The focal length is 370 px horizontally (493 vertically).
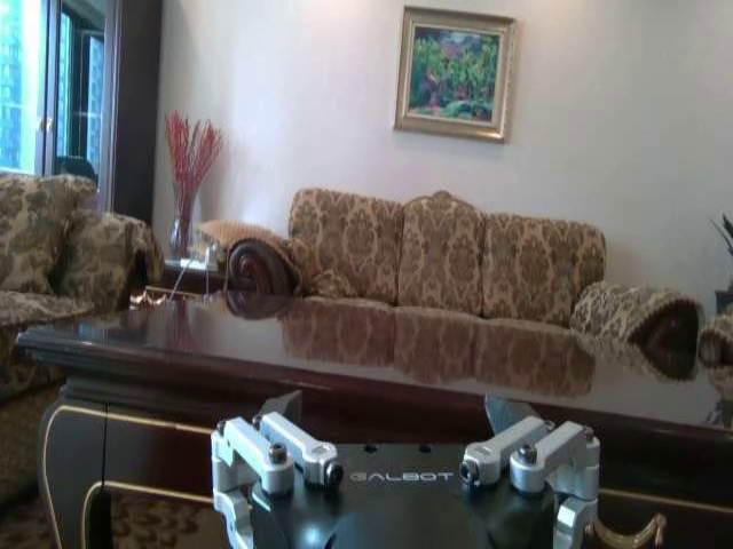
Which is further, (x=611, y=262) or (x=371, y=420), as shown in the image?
(x=611, y=262)

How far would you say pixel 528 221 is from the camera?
240.4cm

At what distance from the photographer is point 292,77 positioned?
276.2cm

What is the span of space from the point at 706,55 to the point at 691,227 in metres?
0.887

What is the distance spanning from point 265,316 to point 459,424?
59.5cm

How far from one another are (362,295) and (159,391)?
1.751 metres

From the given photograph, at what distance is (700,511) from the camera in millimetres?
589

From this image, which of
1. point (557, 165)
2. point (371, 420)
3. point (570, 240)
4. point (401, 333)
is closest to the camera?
point (371, 420)

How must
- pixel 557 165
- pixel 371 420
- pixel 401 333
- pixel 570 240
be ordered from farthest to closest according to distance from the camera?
pixel 557 165 > pixel 570 240 > pixel 401 333 > pixel 371 420

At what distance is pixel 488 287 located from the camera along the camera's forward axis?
92.12 inches

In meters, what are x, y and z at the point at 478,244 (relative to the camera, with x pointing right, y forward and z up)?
(0.690, 2.402, 0.165)

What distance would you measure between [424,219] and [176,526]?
1.842 m

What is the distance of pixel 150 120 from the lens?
276.6 centimetres

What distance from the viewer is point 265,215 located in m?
2.789

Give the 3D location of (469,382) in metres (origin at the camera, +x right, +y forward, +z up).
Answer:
(0.165, 0.627, -0.132)

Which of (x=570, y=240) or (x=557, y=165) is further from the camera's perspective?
(x=557, y=165)

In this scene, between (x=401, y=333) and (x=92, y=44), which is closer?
(x=401, y=333)

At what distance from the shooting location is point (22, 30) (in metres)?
2.495

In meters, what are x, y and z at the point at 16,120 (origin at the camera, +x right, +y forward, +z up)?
(-2.407, 2.512, 0.799)

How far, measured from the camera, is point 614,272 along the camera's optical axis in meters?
2.617

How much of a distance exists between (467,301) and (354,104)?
1354mm

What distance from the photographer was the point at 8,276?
1.164 m

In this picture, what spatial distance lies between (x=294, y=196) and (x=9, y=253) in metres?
1.516
